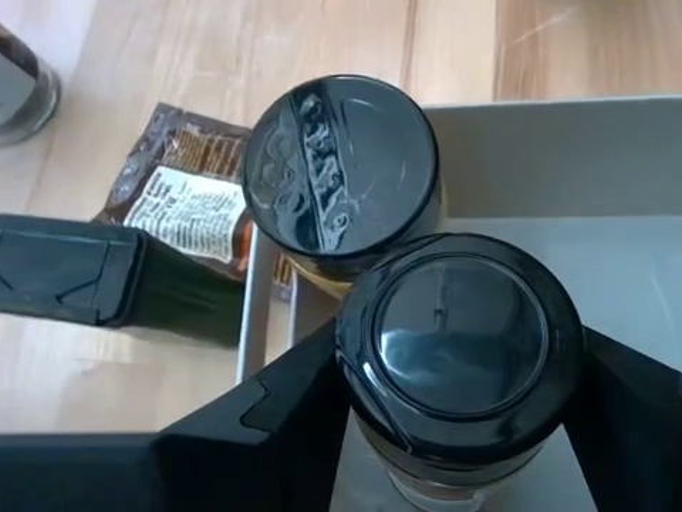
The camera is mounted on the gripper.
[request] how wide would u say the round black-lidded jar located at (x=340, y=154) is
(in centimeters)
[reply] It's about 4.1 cm across.
